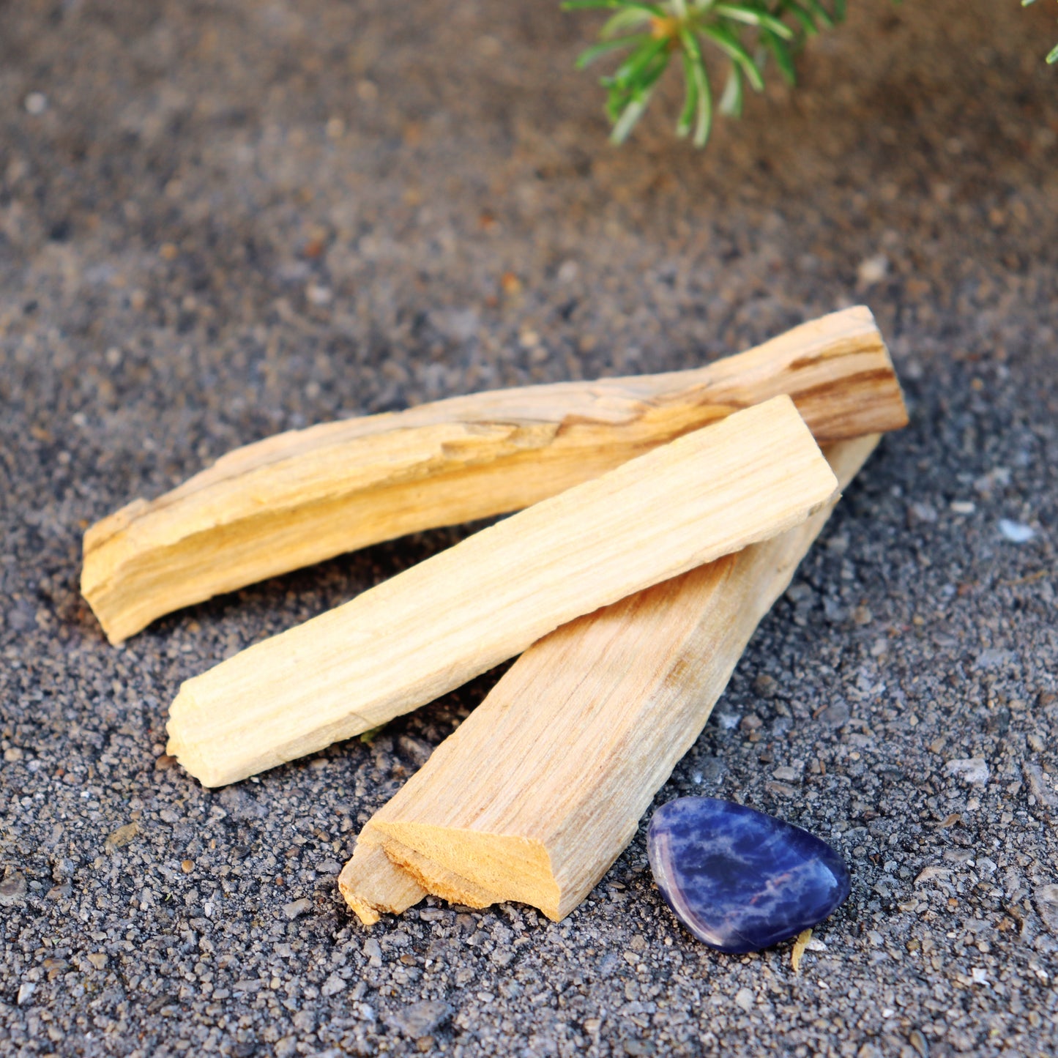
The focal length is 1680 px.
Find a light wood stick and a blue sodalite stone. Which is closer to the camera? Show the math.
Light wood stick: pixel (456, 466), depth ~ 20.6 cm
Blue sodalite stone: pixel (742, 873), depth ~ 17.6 cm
Depths: 17.6 < 20.6
Closer: blue sodalite stone
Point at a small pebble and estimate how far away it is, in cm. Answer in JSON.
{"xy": [420, 1018], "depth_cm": 17.3}
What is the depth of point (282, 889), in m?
0.186
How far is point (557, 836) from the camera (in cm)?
17.5
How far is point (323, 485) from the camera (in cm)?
20.4
